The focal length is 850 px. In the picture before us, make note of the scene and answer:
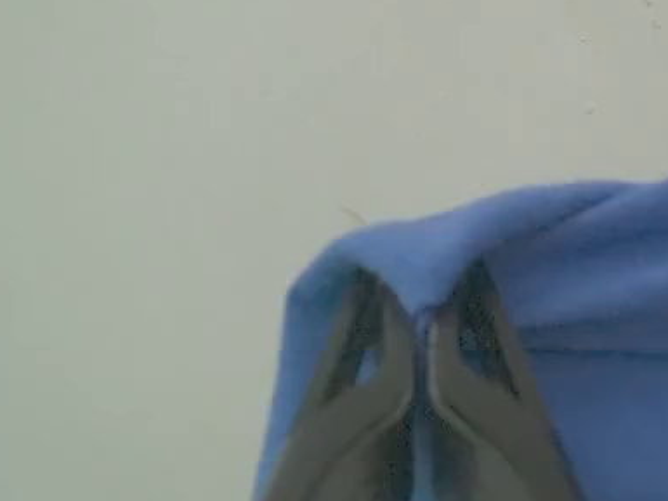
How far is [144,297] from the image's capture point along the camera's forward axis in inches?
17.12

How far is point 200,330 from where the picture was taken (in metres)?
0.435

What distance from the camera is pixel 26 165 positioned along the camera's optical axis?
1.422 ft

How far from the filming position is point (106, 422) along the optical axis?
0.432m

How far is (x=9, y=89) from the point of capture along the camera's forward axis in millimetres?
433

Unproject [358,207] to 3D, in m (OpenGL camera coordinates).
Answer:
(0.013, 0.022, -0.436)

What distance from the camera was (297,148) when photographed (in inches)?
17.14

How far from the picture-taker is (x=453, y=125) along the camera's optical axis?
1.428ft

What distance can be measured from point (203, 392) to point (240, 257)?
0.218ft

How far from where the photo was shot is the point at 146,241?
435 mm

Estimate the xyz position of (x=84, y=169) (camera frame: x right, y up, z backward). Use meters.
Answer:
(-0.121, 0.041, -0.435)

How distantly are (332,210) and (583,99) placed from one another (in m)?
0.145

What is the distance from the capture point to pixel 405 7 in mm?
432

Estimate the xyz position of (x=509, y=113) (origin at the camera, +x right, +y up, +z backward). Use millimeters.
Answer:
(91, 71, -435)

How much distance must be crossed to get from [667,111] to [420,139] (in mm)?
135

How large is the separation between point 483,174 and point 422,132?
39 mm

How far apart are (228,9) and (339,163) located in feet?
0.317
